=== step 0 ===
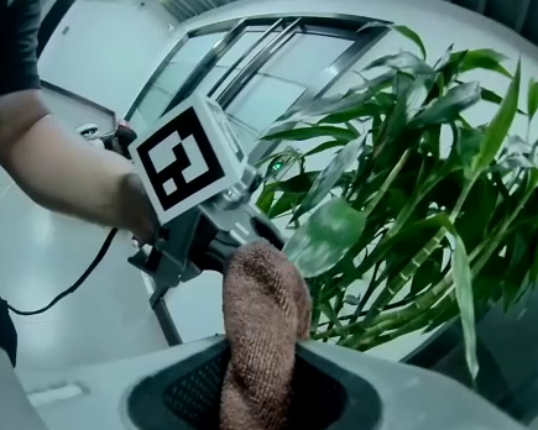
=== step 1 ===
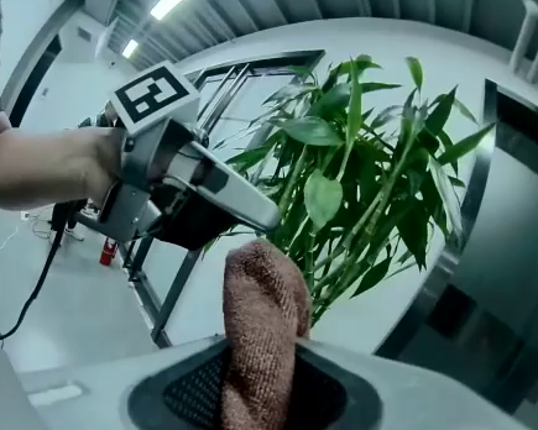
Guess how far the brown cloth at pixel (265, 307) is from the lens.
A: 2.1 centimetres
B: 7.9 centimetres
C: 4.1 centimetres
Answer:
B
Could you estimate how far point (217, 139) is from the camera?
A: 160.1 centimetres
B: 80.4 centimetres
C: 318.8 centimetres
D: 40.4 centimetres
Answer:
A
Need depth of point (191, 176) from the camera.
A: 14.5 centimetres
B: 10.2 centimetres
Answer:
A
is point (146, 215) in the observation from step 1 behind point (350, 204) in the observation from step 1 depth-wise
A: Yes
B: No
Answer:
B
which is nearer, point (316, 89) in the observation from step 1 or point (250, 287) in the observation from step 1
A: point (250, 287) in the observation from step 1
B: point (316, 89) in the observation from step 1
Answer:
A
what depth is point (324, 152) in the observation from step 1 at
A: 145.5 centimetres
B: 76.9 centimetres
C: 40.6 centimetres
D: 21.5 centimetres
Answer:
C
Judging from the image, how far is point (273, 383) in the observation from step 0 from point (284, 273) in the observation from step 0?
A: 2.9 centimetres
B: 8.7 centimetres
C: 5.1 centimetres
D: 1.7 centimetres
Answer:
C
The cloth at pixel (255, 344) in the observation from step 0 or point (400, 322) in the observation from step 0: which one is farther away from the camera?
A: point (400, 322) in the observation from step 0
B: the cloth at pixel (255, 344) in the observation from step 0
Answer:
A
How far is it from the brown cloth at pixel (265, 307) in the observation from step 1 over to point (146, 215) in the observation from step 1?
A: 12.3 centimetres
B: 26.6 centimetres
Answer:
A
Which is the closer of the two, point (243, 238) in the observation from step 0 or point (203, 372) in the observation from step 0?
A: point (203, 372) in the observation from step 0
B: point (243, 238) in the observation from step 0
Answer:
A
